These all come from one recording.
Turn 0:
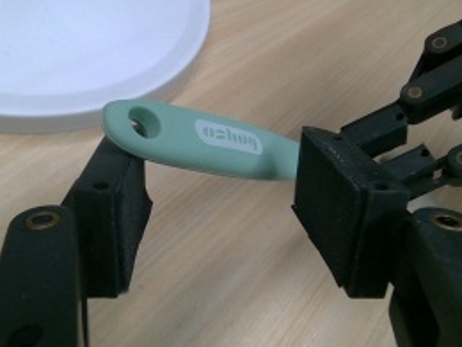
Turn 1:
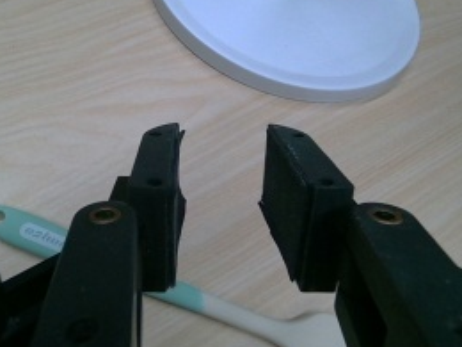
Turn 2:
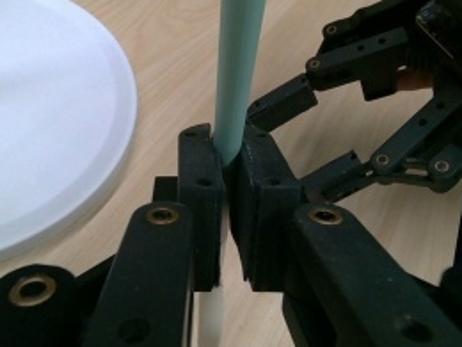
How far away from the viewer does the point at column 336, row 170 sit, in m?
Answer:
0.186m
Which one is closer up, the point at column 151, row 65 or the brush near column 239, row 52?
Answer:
The brush near column 239, row 52
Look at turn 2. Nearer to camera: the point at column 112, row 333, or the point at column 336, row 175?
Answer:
The point at column 112, row 333
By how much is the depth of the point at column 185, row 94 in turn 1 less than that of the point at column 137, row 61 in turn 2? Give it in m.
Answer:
0.036m
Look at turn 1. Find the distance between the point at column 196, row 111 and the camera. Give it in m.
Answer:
0.225m
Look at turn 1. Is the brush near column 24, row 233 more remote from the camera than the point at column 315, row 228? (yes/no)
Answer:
Yes
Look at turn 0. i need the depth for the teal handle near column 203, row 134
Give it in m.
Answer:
0.100m
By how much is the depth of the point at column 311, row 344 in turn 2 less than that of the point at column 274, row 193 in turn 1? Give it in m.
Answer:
0.031m
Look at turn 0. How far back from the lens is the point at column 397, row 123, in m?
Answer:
0.146m
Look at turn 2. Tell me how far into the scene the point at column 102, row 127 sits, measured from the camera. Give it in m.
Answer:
0.216m
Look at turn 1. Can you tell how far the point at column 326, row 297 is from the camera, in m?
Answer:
0.195m
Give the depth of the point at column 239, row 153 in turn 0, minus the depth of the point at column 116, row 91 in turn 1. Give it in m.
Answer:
-0.110m
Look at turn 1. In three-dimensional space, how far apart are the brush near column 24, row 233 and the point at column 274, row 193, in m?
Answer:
0.121m
